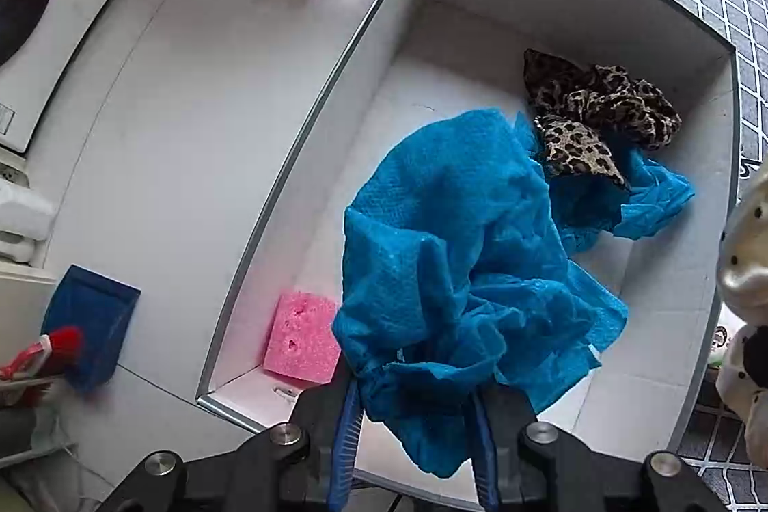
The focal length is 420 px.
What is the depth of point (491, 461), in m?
0.074
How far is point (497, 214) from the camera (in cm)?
9.0
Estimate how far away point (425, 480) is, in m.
0.149
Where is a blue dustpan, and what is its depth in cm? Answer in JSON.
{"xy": [90, 307], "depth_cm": 71.0}
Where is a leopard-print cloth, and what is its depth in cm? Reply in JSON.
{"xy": [598, 111], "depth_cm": 20.8}
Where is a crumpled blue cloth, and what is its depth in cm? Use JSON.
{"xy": [463, 275], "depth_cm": 9.0}
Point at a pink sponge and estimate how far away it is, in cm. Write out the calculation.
Pixel: (299, 338)
Opposite edges: (295, 380), (317, 294)
Size in the image = √((317 - 295)² + (380 - 294)²) = 89 px
True size ≈ 4.7 cm
Depth = focal length · true size / size in the image = 420 · 4.7 / 89 = 22.2 cm
